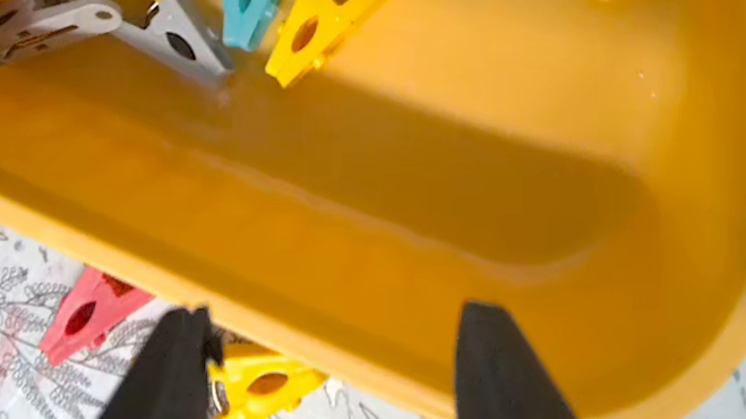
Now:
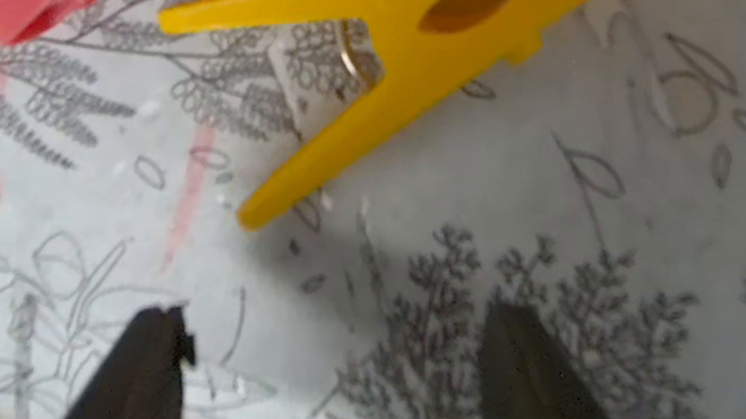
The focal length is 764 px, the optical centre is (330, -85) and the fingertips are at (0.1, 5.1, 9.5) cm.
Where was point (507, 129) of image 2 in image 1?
out of view
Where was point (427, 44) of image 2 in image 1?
[252, 398]
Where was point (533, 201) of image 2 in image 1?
out of view
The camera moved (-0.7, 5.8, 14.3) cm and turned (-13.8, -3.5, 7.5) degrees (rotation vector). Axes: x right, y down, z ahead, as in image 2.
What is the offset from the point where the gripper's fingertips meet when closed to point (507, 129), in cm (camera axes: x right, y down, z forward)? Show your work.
Match in image 1: out of view, so can't triangulate
Estimated depth ≈ 10.3 cm
Right of the camera ≈ 2.4 cm
Down from the camera ≈ 2.7 cm
Offset = (right, down, depth) - fingertips = (2.4, 2.7, 10.3) - (0.1, 5.1, 9.5) = (2.3, -2.4, 0.8) cm
Between the fingers? no
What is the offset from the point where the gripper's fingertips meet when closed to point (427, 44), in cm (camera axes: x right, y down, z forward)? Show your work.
Match in image 1: (252, 398)
Lens distortion: small, but non-square pixels can throw off triangulation
Estimated depth ≈ 9.5 cm
Right of the camera = (x - centre x) · depth / focal length = (427 - 330) · 9.5 / 764 = 1.2 cm
Down from the camera = (y - centre y) · depth / focal length = (44 - (-85)) · 9.5 / 764 = 1.6 cm
Offset = (right, down, depth) - fingertips = (1.2, 1.6, 9.5) - (0.1, 5.1, 9.5) = (1.1, -3.5, 0.0) cm
Between the fingers? no
